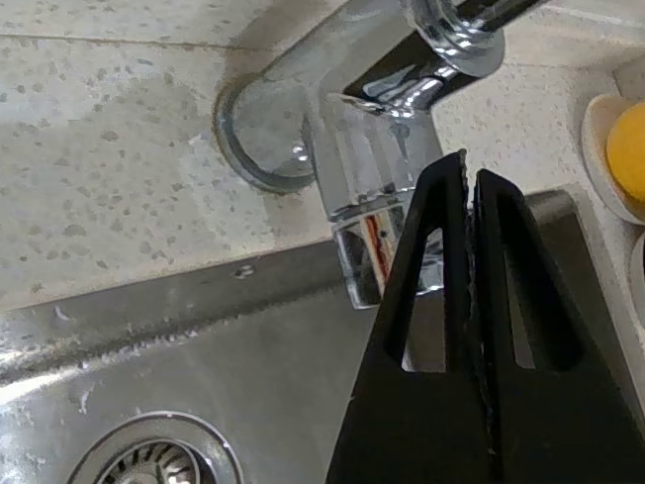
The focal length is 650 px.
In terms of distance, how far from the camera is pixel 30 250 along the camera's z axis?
0.695ft

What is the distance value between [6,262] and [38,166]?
34 millimetres

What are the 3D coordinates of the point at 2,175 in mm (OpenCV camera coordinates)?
(-98, -21, 213)

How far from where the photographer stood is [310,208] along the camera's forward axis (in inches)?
11.31

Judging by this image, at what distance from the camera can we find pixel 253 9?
256 millimetres

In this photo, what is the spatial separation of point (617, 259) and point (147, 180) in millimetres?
340

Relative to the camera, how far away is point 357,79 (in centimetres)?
21.9

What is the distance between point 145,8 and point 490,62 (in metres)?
0.124

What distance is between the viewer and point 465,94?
0.381 m

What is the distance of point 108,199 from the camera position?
0.232 meters

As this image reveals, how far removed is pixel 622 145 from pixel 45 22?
0.379 m

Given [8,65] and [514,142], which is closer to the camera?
[8,65]

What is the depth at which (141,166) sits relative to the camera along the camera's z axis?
0.243 metres

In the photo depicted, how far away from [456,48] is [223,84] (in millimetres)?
113

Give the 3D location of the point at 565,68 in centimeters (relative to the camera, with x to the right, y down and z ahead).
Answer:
(18.6, -13.2, 46.5)

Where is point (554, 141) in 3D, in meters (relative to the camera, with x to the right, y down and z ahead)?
(0.164, -0.070, 0.432)

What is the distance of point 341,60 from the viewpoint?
0.723 feet

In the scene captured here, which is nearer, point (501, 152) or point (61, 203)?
point (61, 203)

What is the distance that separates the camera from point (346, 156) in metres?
0.225

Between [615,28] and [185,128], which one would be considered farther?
[615,28]

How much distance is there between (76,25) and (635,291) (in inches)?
15.24
